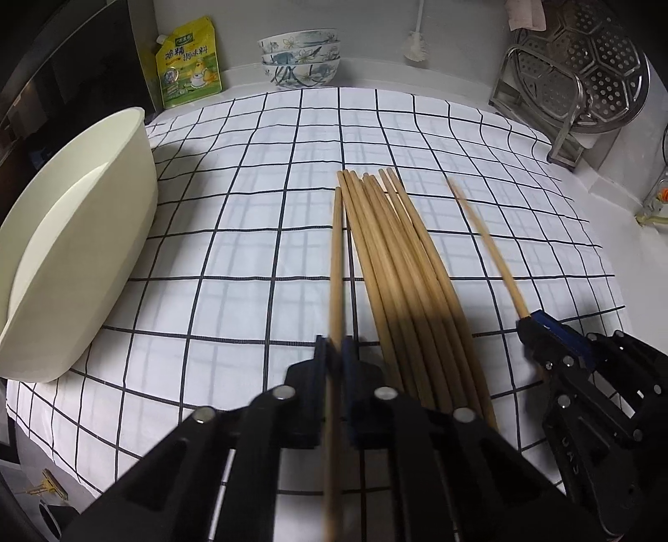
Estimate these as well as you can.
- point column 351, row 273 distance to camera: 15 cm
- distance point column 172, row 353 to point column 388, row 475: 13 cm
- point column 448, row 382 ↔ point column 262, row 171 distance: 21 cm
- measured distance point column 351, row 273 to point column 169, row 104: 50 cm
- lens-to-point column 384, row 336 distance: 13 cm
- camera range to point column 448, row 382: 11 cm
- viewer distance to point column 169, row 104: 32 cm
